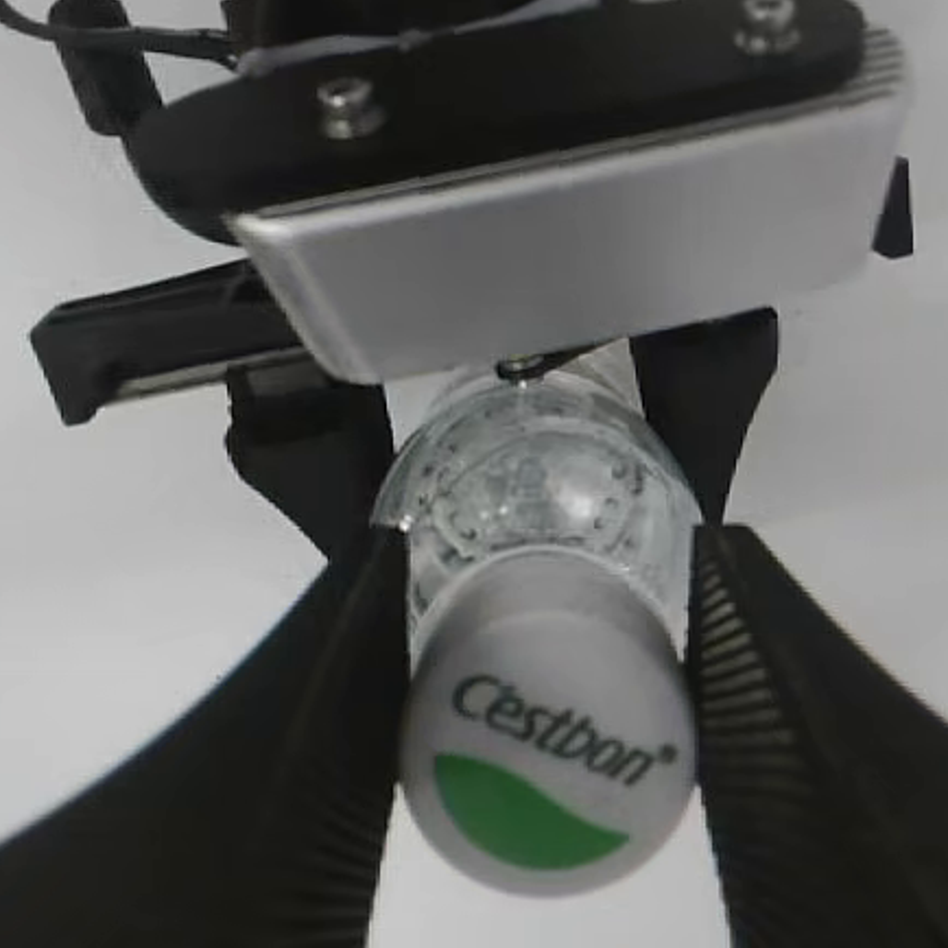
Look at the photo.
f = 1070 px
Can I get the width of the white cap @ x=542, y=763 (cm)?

Roughly 2.9 centimeters

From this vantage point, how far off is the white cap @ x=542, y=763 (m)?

Roughly 0.107 meters

